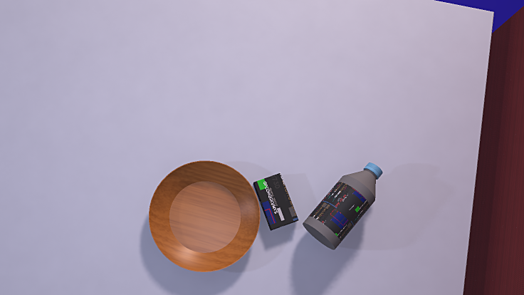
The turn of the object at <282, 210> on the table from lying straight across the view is 69°.
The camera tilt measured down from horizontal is 74°.
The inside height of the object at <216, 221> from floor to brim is 2.4 centimetres.
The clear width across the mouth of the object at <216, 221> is 19.1 centimetres.
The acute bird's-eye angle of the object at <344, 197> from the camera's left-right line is 50°.
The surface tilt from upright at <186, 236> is 90°.
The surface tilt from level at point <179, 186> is 34°.
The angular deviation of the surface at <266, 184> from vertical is 90°.
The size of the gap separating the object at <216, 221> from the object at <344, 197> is 7.3 centimetres.
